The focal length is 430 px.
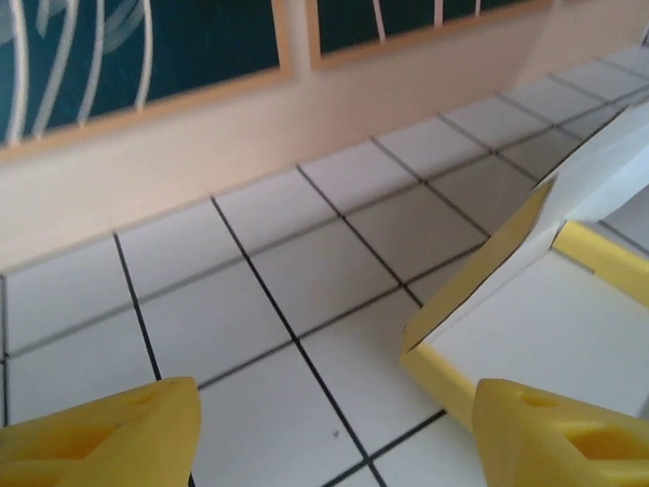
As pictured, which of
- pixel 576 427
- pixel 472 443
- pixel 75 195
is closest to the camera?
pixel 576 427

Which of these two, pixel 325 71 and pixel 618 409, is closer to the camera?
pixel 618 409

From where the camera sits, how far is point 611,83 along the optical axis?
0.574 meters

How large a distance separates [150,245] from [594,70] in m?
0.637

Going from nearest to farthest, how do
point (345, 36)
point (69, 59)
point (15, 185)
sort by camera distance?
point (69, 59), point (15, 185), point (345, 36)

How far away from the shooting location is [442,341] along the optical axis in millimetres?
316

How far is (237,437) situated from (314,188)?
10.13 inches

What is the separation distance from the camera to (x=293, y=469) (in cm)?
26.0

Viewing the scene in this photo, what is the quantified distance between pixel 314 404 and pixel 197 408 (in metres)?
0.209

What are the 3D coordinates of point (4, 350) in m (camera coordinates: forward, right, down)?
(0.332, -0.249, 0.083)

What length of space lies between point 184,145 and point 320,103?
5.69 inches

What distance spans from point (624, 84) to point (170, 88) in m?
0.584

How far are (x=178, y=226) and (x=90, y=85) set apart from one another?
0.143 metres

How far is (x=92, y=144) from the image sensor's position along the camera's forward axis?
359 millimetres

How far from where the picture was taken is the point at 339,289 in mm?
355

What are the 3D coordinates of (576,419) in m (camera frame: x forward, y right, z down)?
(0.071, 0.043, 0.030)

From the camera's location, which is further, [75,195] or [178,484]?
[75,195]

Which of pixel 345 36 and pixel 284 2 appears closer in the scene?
pixel 284 2

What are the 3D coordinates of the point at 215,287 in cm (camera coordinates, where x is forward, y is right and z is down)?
(36.4, -9.3, 3.8)

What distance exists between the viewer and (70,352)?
0.327 meters

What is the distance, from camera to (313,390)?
0.295 meters

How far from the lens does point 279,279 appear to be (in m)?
0.367

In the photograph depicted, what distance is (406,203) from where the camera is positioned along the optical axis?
425 millimetres
